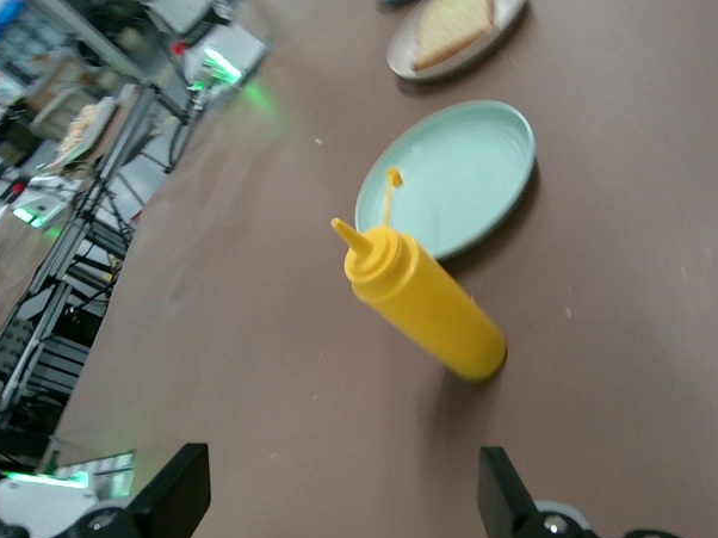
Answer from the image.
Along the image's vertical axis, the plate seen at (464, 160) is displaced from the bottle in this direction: up.
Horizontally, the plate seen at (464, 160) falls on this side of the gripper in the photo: right
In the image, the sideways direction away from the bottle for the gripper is left.
